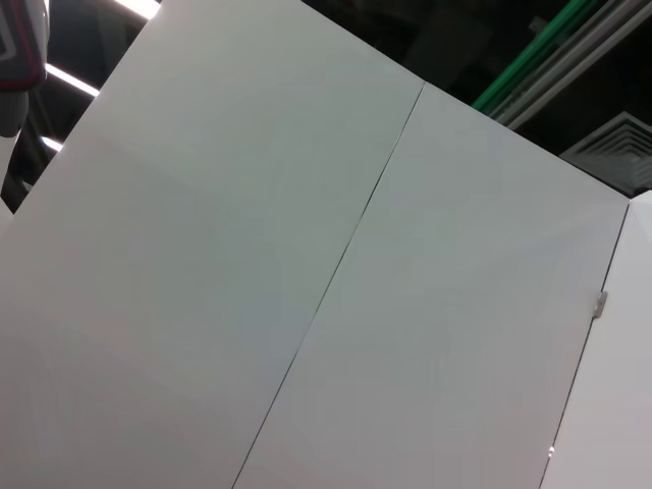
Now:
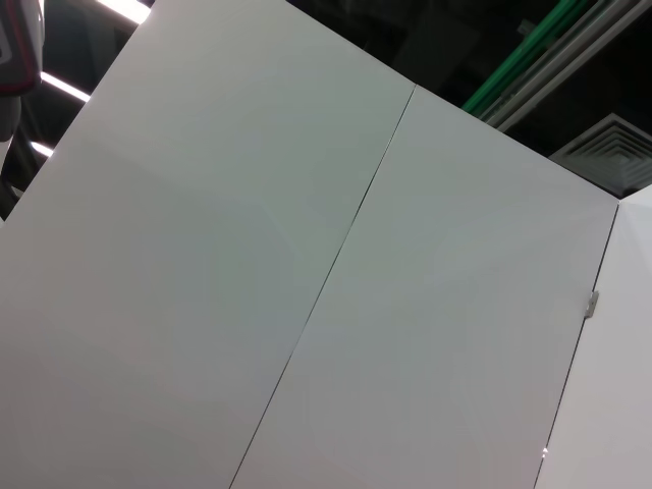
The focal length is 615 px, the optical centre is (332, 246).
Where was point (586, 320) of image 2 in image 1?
[594, 320]
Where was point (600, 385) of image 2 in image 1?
[607, 387]
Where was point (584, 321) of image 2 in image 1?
[592, 321]
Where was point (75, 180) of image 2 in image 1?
[83, 176]
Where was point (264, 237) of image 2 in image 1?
[270, 235]
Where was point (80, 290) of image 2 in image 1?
[87, 286]
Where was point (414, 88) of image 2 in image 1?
[423, 85]
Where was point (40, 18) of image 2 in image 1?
[44, 15]
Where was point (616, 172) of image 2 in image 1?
[627, 171]
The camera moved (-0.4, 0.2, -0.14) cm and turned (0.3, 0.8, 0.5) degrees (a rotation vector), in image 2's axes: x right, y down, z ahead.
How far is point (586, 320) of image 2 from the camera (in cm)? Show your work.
Same point in image 1: (594, 320)
Lens distortion: small
Without the rotation = (594, 320) rotated by (-0.3, -0.8, -0.5) degrees = (585, 321)
Disparity in x = 585 - 586 = -1 px, too small to triangulate
Depth by eye: about 97.6 cm
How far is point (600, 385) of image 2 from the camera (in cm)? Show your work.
Same point in image 1: (607, 387)
Lens distortion: small
Without the rotation = (607, 387) rotated by (-0.3, -0.8, -0.5) degrees = (598, 387)
Disparity in x = 598 - 600 = -2 px, too small to triangulate
Depth by eye: about 86.0 cm
